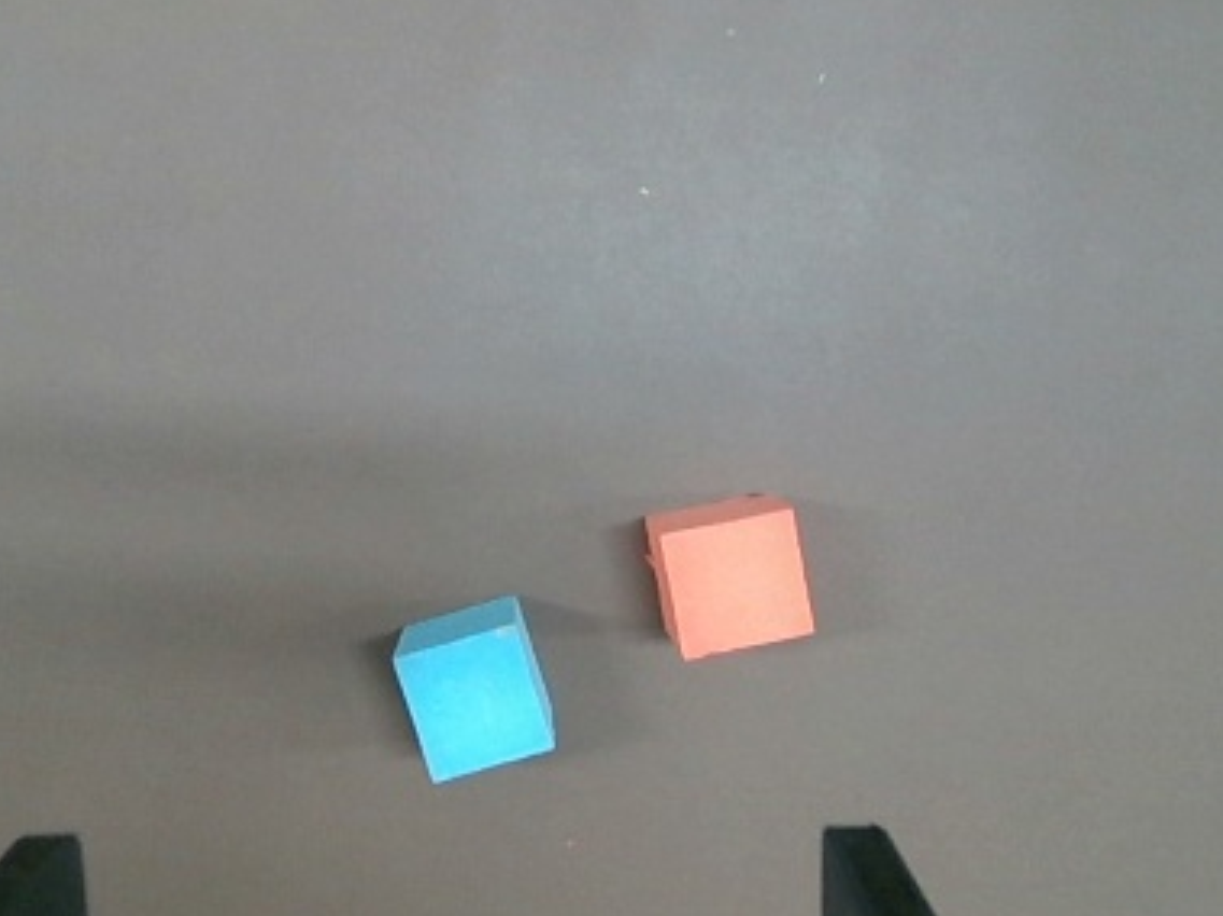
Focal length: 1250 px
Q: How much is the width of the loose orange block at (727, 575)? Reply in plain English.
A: The estimated width of the loose orange block at (727, 575) is 0.068 m.
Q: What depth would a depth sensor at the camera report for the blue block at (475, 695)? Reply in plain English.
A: The blue block at (475, 695) is at a depth of 0.565 m.
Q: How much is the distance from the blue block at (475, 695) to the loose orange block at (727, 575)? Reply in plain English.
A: The Euclidean distance from the blue block at (475, 695) to the loose orange block at (727, 575) measures 0.126 m.
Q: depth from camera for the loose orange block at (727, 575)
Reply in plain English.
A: From where the picture was taken, the loose orange block at (727, 575) is about 0.561 m away.
